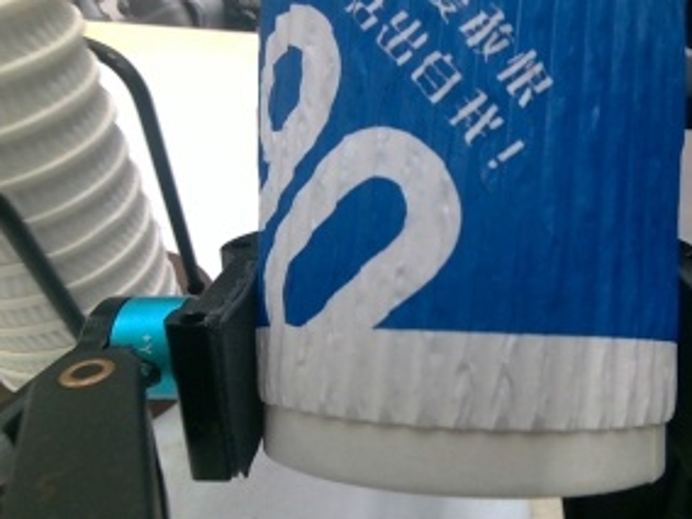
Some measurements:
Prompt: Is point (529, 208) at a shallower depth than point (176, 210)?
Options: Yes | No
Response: Yes

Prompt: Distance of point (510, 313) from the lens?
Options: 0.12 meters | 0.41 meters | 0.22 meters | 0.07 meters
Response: 0.07 meters

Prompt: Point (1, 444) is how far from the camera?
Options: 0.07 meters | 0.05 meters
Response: 0.07 meters

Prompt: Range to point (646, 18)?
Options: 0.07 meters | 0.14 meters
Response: 0.07 meters

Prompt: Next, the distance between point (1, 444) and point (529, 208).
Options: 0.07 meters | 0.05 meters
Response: 0.07 meters

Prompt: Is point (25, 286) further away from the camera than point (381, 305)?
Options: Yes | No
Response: Yes

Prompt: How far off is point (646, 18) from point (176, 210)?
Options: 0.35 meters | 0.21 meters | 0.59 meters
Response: 0.21 meters

